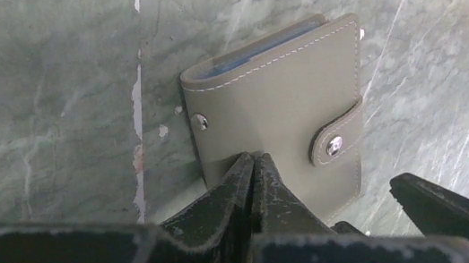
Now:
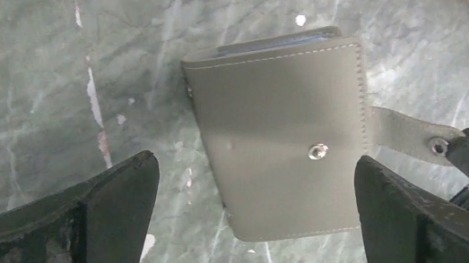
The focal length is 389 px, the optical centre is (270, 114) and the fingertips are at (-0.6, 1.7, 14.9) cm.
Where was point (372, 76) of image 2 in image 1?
[407, 102]
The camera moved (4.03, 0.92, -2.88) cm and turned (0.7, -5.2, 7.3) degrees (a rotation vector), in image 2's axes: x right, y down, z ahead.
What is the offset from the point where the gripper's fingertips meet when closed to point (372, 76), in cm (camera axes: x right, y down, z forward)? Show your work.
In image 1: (407, 102)
Lens distortion: small
Without the rotation = (407, 102) rotated by (-0.7, 5.2, -7.3) degrees = (445, 86)
Disparity in x = 445 - 372 = 73 px
Pixels from centre = 445 - 270 = 175 px
Depth = (focal length · move right - pixels from centre · move ahead) / disparity = (389 · 4.03 - 175 · (-2.88)) / 73 = (1567.67 - (-504)) / 73 = 2071.67 / 73 = 28.4 cm
Right of the camera = (x - centre x) · depth / focal length = (372 - 270) · 28.4 / 389 = 7.4 cm
Down from the camera = (y - centre y) · depth / focal length = (76 - 114) · 28.4 / 389 = -2.8 cm
Offset = (right, down, depth) - fingertips = (7.4, -2.8, 28.4) - (-0.6, 1.7, 14.9) = (8.0, -4.5, 13.5) cm
Would the fingertips close on that exact spot? no
